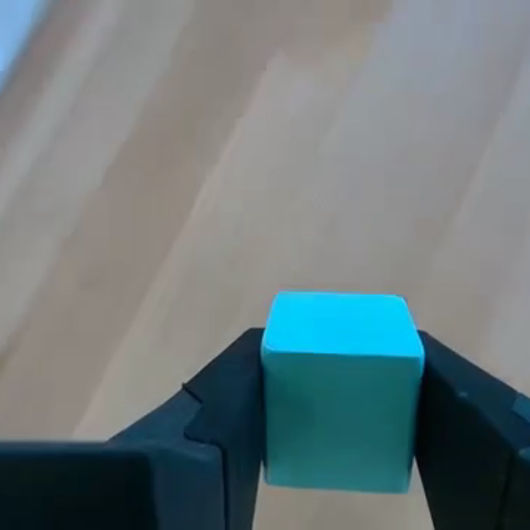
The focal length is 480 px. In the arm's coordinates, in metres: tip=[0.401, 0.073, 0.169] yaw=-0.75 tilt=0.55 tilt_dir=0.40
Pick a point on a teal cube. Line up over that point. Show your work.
Teal cube: pixel (343, 386)
Spot straight below the gripper: (338, 353)
Error right in the image ≈ -0.006 m
Error up in the image ≈ -0.005 m
Image right, in the arm's axes = (cos(yaw), sin(yaw)) = (cos(-0.75), sin(-0.75)) = (0.732, -0.682)
Image up, in the arm's axes = (-sin(yaw), cos(yaw)) = (0.682, 0.732)
Move = error right * image right + error up * image up = -0.006 * (0.732, -0.682) + (-0.005) * (0.682, 0.732) = (-0.008, 0.000) m
New position = tip + move = (0.401, 0.073) + (-0.008, 0.000) = (0.393, 0.073) m
Length of the move = sqrt((-0.008)^2 + 0.000^2) = 0.008 m
Lined up before moving (within 0.02 m)? 0.008 < 0.02, so yes
